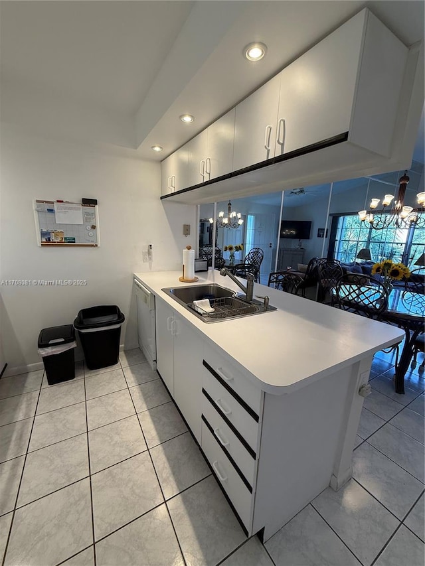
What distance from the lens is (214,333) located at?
3.76 ft

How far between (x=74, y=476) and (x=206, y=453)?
2.55 ft

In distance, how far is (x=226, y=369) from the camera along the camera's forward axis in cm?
105

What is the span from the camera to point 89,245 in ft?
7.75

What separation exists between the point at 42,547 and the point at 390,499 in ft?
5.72

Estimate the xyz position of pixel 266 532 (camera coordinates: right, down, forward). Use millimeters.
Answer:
(248, 1146, 1066)

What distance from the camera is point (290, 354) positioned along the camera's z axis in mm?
979

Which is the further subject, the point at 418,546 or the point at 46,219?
the point at 46,219

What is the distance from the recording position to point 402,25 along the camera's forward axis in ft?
2.88

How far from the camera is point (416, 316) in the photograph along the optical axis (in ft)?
6.53

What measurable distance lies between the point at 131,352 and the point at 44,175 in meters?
1.96

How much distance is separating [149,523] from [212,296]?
4.97ft

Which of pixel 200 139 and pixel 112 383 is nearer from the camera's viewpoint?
pixel 200 139

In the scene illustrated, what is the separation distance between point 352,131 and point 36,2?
160cm

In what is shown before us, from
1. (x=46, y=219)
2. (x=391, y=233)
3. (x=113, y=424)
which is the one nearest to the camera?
(x=113, y=424)

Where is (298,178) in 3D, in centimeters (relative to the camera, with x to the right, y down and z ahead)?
(56, -68, 151)

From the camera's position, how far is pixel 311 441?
3.58ft

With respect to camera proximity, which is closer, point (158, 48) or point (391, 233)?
point (158, 48)

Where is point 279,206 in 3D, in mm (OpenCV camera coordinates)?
(1533, -1754, 5336)

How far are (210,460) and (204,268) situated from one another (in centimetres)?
204

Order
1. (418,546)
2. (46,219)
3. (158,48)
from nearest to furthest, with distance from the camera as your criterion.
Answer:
(418,546)
(158,48)
(46,219)

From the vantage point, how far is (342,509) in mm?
1212

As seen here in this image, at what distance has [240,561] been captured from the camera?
1009 millimetres
